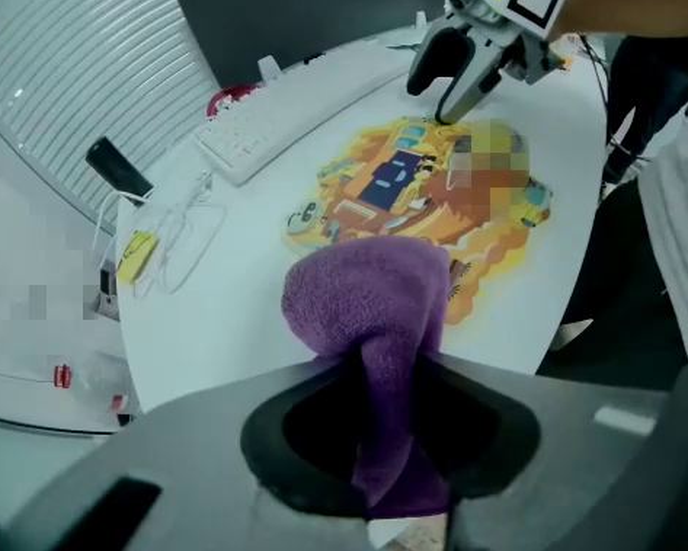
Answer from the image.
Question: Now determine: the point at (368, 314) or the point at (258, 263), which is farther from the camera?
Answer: The point at (258, 263).

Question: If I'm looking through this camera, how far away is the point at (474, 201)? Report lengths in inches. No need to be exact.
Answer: 6 in.

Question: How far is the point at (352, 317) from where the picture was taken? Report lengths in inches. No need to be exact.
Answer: 4 in.

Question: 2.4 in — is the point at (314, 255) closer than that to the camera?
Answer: No.

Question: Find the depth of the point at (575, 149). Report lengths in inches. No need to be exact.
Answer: 5 in.

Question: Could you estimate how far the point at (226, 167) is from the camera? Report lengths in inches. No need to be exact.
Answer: 8 in.

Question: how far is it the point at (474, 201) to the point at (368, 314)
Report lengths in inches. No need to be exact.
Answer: 5 in.

